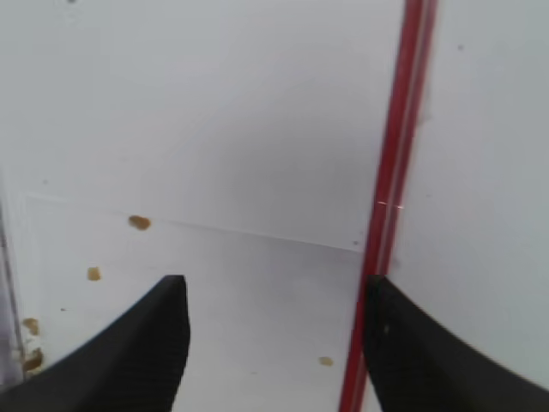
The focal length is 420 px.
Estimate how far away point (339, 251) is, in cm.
17.5
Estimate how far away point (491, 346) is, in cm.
18.5
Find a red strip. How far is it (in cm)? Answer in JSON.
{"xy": [418, 23], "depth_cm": 14.3}
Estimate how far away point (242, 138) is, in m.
0.161
